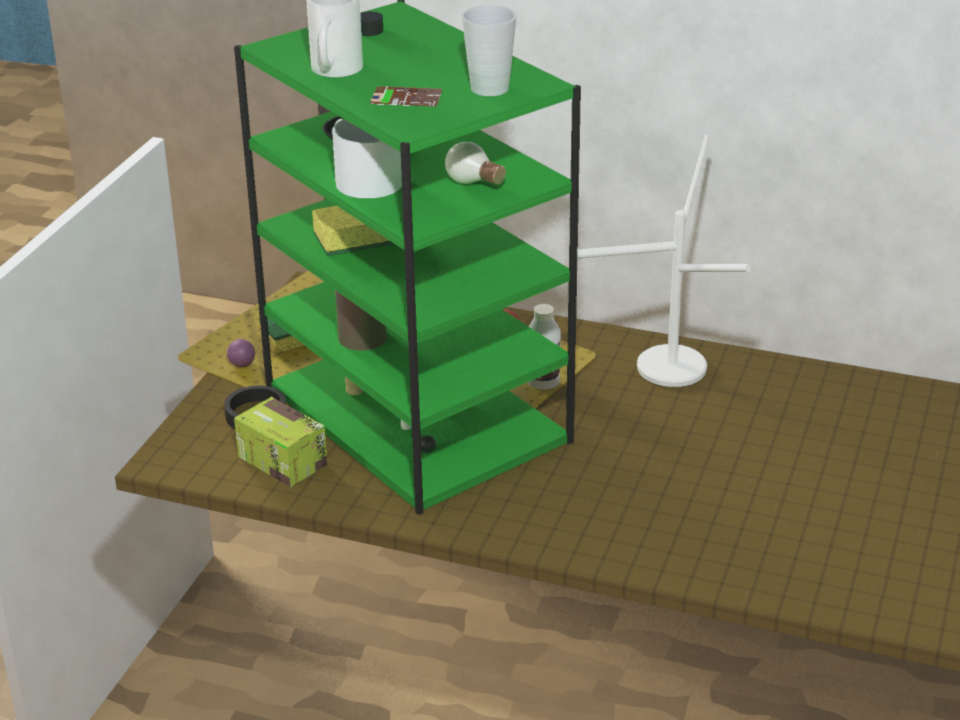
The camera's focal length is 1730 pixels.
1. What's the z-distance of the box seen at (281,441) from the camera?
A. 2.43 m B. 4.43 m C. 0.73 m D. 1.34 m
A. 2.43 m
2. Need depth of the mug seen at (335,37) from the camera.
A. 0.54 m B. 1.10 m C. 4.59 m D. 2.24 m
D. 2.24 m
3. From where this photo was taken, how far away is the ball seen at (241,353)?
A. 2.69 m B. 4.39 m
A. 2.69 m
4. How far is it from the card seen at (406,96) over to the ball seen at (241,353)?
A. 0.64 m B. 0.15 m C. 0.31 m D. 1.32 m
A. 0.64 m
5. Which one's further back, the card seen at (406,96) or point (529,314)?
A. the card seen at (406,96) B. point (529,314)
B. point (529,314)
